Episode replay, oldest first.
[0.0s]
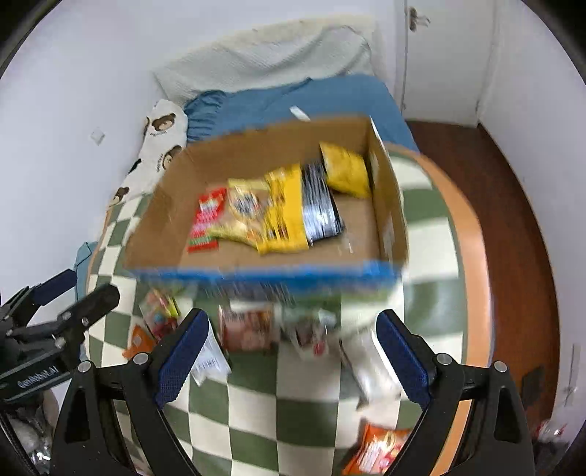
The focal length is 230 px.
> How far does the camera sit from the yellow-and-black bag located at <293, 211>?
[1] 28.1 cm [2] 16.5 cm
1
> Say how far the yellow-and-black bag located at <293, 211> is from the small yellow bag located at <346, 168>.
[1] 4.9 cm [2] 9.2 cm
2
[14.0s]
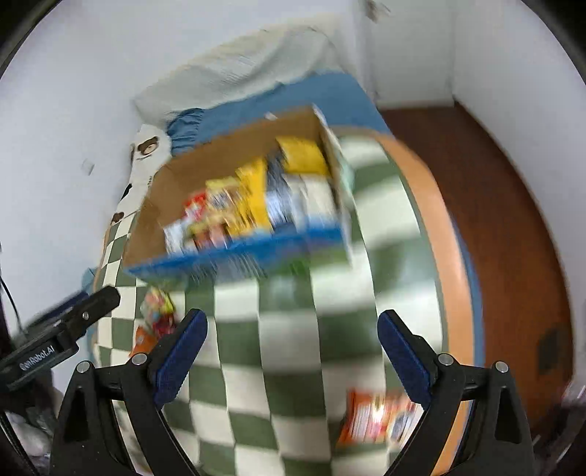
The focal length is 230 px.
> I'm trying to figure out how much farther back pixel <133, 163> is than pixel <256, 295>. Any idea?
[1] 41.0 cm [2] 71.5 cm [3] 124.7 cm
2
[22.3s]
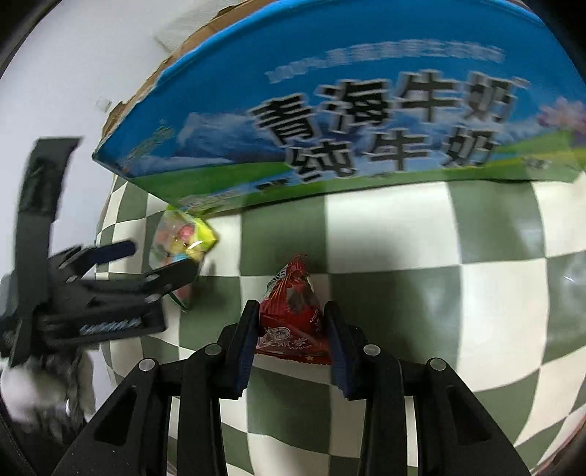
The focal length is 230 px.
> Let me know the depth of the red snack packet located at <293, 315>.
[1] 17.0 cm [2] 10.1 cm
2
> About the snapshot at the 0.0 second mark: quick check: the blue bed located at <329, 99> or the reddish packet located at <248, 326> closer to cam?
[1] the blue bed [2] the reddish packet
2
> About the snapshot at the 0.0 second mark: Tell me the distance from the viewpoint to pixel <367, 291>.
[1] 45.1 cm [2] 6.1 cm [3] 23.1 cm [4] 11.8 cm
3
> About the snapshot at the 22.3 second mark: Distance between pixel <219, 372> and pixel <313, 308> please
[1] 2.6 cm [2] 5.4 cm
2
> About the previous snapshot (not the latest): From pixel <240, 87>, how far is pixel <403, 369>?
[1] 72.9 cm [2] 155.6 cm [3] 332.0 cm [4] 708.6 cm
2
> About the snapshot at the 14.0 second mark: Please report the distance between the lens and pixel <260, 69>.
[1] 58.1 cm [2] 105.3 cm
2
